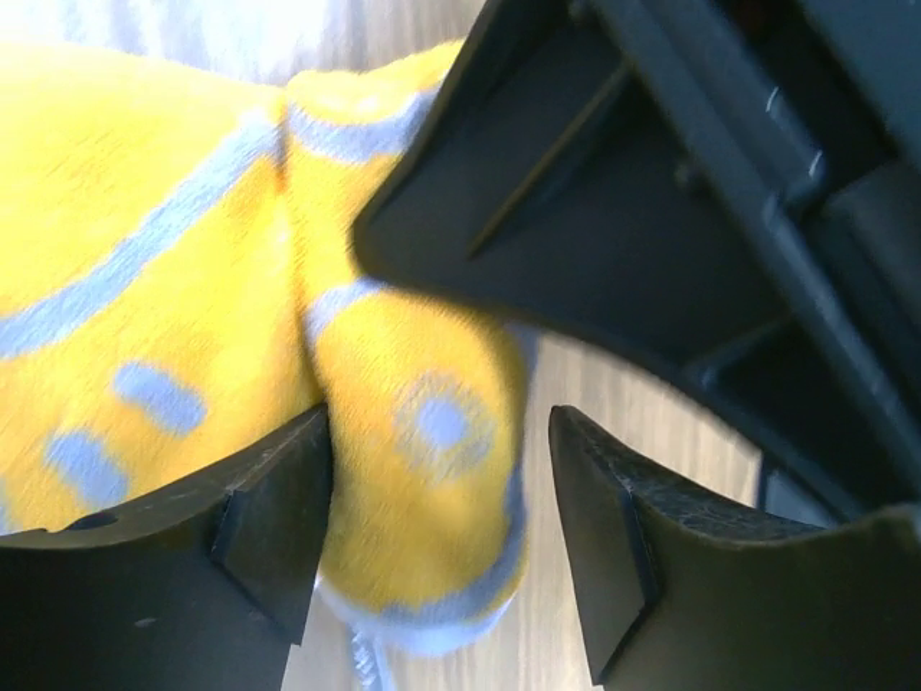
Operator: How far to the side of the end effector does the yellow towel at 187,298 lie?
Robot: Left 2.2 in.
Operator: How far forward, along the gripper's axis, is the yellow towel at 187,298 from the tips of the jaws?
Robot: Approximately 0.3 in.
